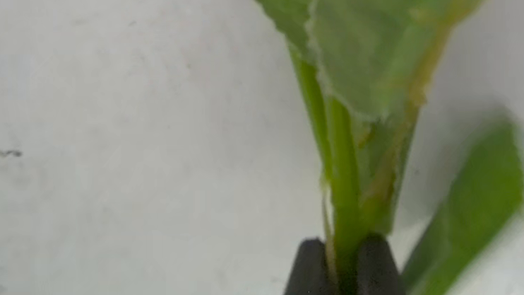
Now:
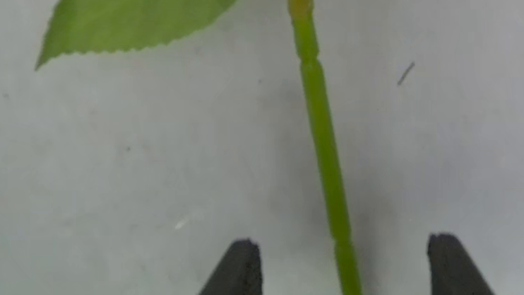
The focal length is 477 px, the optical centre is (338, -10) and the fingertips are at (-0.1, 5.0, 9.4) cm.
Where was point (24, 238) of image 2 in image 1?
[44, 36]
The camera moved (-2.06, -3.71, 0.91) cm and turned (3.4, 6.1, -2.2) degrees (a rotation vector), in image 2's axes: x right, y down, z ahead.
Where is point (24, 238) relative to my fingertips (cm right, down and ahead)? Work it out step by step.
Match in image 1: (44, 36)
Lens distortion: small
Corrected for the turn = (44, 36) rotated by (-3.4, -6.1, 2.2) degrees = (-36, 56)
Disparity in y = 56 − 238 = -182 px
Pixels from centre = 56 − (-10) = 66 px
Depth = (focal length × move down − pixels from centre × move ahead) / disparity = (477 × (-3.71) − 66 × 0.91) / (-182) = (-1769.67 − 60.06) / (-182) = -1829.73 / (-182) = 10.1 cm
Right of the camera ≈ -6.7 cm
Down from the camera ≈ 4.9 cm
From the fingertips = (right, down, depth) − fingertips = (-6.7, 4.9, 10.1) − (-0.1, 5.0, 9.4) = (-6.6, -0.1, 0.7) cm
Between the fingers? no
